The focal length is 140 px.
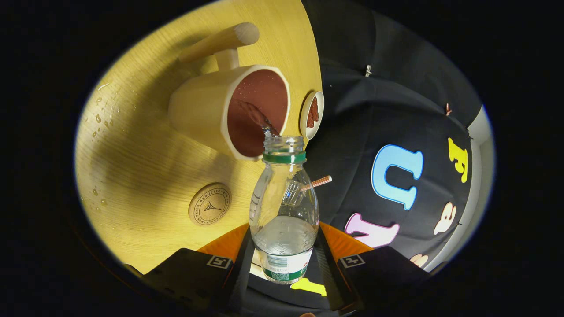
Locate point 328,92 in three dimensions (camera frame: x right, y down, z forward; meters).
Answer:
(0.265, -0.503, 0.752)

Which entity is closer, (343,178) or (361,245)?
(361,245)

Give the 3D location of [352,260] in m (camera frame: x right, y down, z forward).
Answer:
(0.041, 0.068, 0.062)

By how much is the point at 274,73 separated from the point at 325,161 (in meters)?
0.581

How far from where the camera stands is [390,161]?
54.9 centimetres

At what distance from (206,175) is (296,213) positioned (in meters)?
0.164

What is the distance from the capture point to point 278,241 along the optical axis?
9.6cm

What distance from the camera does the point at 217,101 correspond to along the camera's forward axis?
6.8 cm

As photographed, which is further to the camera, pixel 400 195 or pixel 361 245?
pixel 400 195

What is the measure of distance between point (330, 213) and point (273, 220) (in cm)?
54.1

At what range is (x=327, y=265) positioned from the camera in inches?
2.72

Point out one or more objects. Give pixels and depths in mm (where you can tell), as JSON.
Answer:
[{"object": "small white dish", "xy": [311, 114]}, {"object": "thick wooden handle", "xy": [220, 42]}, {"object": "round cork coaster", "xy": [210, 203], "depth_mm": 213}, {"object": "table", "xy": [146, 176]}, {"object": "bottle", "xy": [284, 211], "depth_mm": 97}, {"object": "cup", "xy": [229, 110]}]

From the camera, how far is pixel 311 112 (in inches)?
18.55

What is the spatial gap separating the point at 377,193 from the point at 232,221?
22.70 inches

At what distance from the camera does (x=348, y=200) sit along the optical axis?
55.8 centimetres

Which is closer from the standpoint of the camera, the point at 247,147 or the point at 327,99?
the point at 247,147

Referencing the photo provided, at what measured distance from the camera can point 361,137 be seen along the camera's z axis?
24.57 inches

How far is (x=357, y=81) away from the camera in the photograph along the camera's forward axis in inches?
26.60
